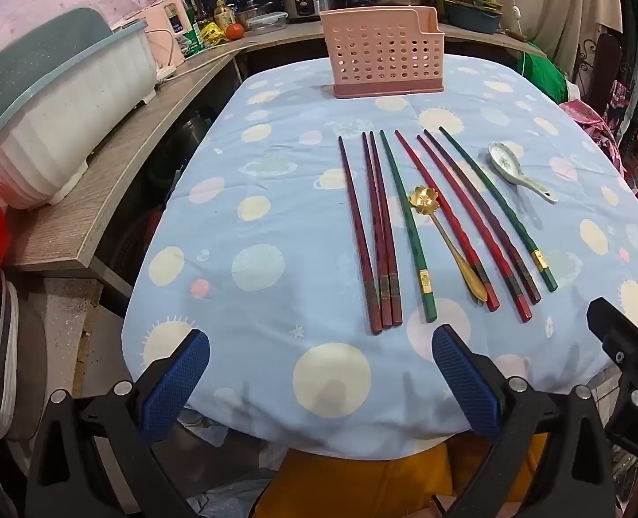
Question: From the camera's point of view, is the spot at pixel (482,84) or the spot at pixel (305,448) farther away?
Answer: the spot at pixel (482,84)

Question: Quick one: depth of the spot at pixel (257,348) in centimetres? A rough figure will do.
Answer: 19 centimeters

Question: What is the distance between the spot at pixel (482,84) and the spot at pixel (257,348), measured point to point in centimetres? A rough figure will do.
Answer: 55 centimeters

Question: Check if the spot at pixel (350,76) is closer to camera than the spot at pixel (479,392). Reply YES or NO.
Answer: NO

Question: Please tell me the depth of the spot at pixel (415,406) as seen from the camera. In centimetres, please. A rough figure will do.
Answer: 15 centimeters

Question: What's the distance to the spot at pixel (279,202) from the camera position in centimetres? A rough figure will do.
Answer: 27 centimeters

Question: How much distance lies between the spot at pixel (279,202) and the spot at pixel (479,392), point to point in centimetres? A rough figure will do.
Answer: 24 centimeters

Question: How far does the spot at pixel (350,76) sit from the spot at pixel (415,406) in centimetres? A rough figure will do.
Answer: 42 centimeters

